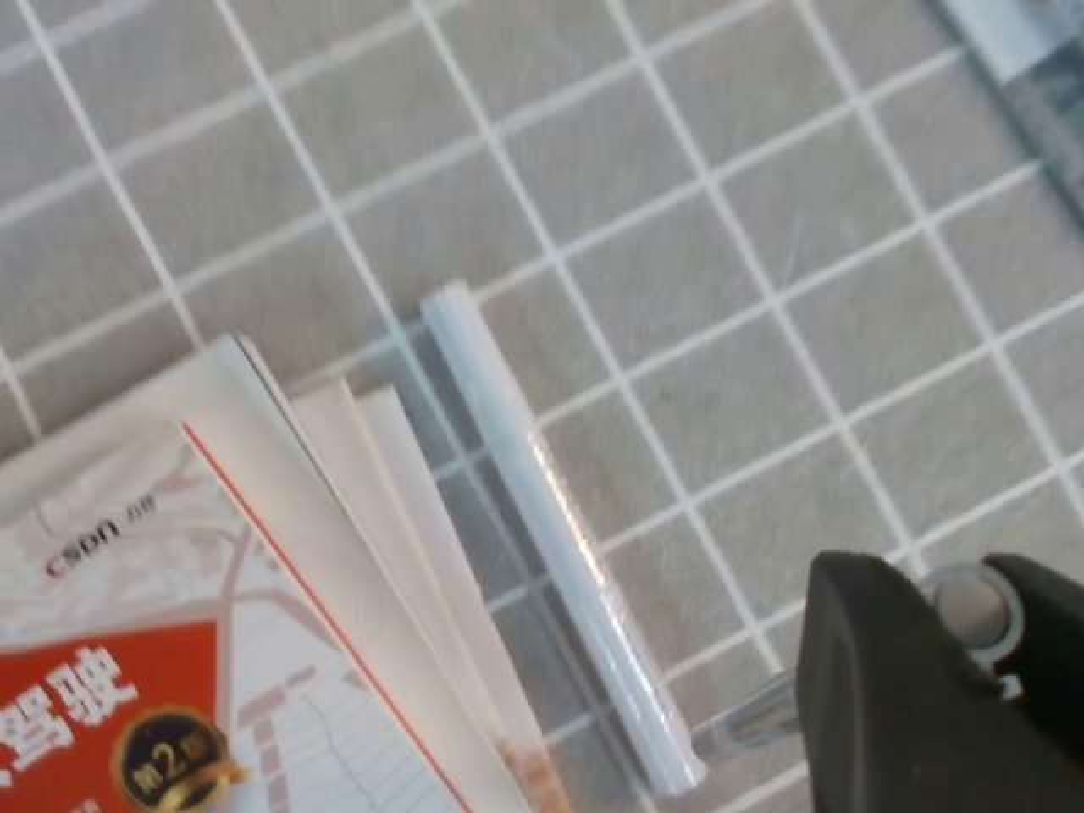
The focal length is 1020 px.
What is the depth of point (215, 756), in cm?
23.5
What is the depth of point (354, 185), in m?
0.281
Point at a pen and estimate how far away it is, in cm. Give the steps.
Position in the image: (559, 527)
Opposite edges: (539, 551), (586, 528)
Size in the image = √((586 − 539)² + (551 − 528)²) = 52 px
Actual size ≈ 1.4 cm
Depth = focal length × actual size ÷ size in the image = 1020 × 1.4 ÷ 52 = 27.5 cm
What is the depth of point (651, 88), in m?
0.285
